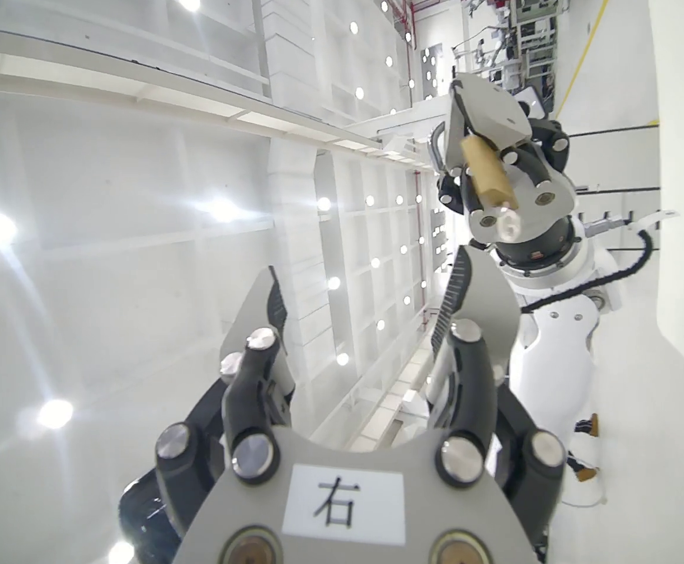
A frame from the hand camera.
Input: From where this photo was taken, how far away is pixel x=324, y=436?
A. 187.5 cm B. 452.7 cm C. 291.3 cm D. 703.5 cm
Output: B
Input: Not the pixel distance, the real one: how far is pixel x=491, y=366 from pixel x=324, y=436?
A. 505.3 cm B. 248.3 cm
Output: A
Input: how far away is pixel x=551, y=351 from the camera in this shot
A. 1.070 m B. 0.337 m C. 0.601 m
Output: B
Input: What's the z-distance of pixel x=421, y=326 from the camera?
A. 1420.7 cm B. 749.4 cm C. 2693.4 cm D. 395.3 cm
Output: B
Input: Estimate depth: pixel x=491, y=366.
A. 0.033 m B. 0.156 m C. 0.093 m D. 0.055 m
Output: C
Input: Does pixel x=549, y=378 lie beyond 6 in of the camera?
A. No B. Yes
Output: B
